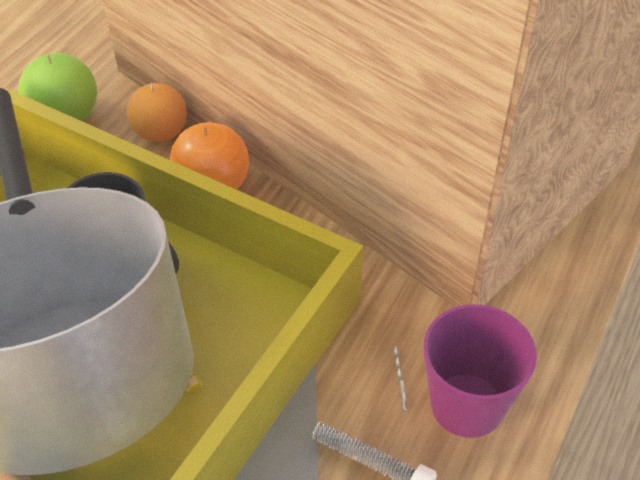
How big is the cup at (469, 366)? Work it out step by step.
Real size: about 10.2 cm
Edges: (435, 417), (506, 312)
Size in pixels = sqrt((506 - 435)^2 + (417 - 312)^2) = 127 px
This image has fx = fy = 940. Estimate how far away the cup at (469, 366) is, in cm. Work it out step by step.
Depth = focal length * real size / size in pixels = 940 * 10.2 / 127 = 75.5 cm
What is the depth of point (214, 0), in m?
0.826
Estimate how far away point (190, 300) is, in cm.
83.9
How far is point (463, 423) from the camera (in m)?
0.728
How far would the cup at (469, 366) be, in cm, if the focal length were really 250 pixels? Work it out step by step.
Depth = focal length * real size / size in pixels = 250 * 10.2 / 127 = 20.1 cm
